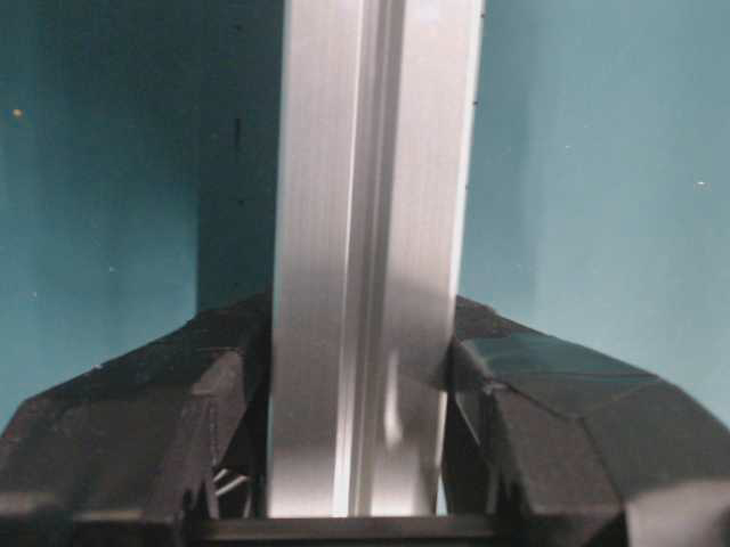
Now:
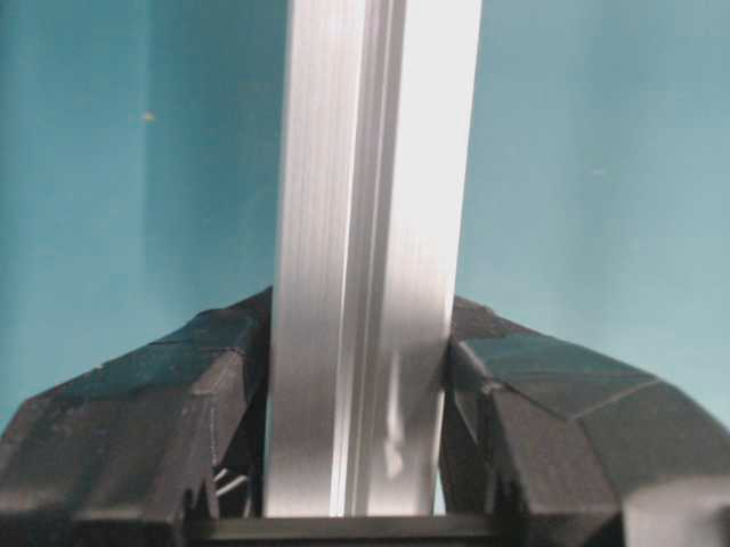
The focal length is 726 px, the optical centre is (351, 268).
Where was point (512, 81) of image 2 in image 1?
[582, 58]
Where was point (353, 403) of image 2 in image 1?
moved
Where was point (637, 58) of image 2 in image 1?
out of view
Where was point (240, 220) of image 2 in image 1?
[155, 286]
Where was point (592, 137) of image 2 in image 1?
[707, 144]
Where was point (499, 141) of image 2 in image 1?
[560, 154]
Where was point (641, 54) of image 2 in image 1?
out of view
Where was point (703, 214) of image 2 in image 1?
out of view
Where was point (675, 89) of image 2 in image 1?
out of view
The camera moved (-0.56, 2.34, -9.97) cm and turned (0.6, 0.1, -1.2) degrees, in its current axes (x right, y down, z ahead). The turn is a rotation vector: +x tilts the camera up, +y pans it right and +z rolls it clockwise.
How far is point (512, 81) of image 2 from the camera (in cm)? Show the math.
Same point in image 1: (582, 58)
Lens distortion: small
Corrected for the turn = (582, 58) rotated by (-0.6, -0.1, 1.2) degrees = (584, 71)
Parallax in x = 584 - 512 = 72 px
Pixels from centre = 584 - 351 = 233 px
Depth = (focal length * move right - pixels from centre * move ahead) / parallax = (726 * (-0.56) - 233 * (-9.97)) / 72 = (-406.56 - (-2323.01)) / 72 = 1916.45 / 72 = 26.6 cm
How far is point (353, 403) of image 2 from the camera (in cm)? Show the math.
Same point in image 1: it moved, so can't triangulate
Depth ≈ 12.2 cm
